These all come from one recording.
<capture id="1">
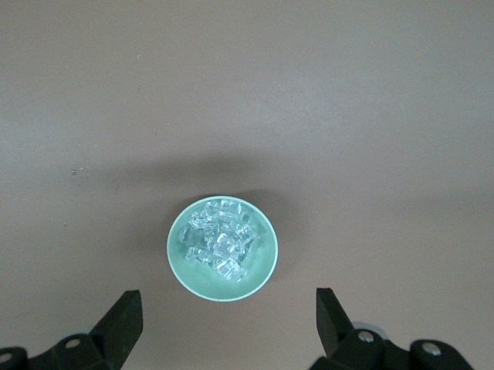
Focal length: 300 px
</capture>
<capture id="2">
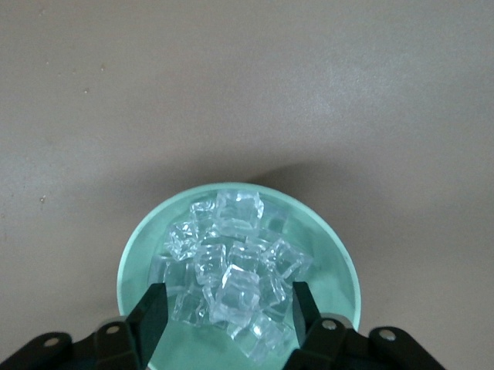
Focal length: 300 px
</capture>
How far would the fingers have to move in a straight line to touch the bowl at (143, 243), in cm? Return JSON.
{"answer_cm": 5.8}
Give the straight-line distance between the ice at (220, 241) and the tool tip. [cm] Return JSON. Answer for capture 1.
{"answer_cm": 22.1}
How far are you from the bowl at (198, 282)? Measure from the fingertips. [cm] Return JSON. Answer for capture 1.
{"answer_cm": 23.6}
